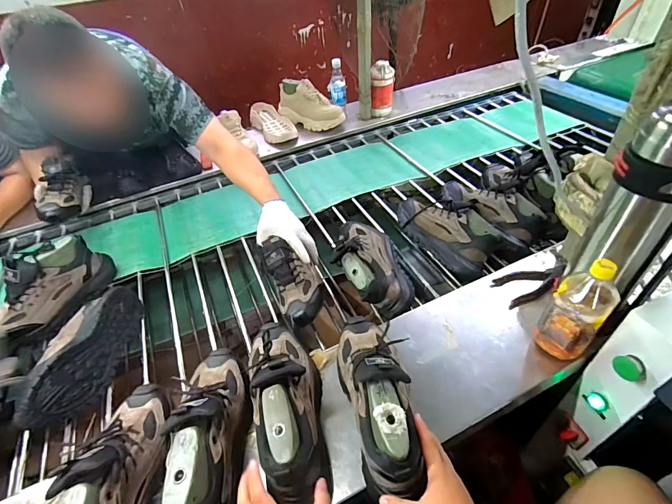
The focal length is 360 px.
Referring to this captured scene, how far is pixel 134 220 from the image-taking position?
1.211 m

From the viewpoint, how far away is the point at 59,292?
878 mm

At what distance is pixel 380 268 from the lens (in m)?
0.797

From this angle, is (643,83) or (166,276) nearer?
(643,83)

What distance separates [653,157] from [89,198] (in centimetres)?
142.6

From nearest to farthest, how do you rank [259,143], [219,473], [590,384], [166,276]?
[219,473]
[590,384]
[166,276]
[259,143]

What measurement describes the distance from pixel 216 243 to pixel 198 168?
1.359 ft

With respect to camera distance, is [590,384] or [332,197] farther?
[332,197]

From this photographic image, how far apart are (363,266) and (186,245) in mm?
586

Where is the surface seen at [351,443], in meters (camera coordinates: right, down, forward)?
(0.026, 0.319, 0.604)

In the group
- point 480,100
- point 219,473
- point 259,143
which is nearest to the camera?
point 219,473

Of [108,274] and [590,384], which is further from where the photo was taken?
[108,274]

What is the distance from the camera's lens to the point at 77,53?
86.4 cm

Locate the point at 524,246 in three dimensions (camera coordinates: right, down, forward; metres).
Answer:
(0.462, -0.013, 0.886)

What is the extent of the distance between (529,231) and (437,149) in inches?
24.56

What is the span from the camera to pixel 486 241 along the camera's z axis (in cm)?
85.5

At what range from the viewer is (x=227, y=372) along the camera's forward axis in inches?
24.04

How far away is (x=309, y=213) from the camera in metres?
1.123

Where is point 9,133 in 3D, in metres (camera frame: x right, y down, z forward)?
(-1.032, -0.376, 1.146)

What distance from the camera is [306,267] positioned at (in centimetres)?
84.1

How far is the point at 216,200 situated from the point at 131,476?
0.903 metres

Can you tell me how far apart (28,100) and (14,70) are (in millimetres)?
78

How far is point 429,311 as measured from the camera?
778 millimetres
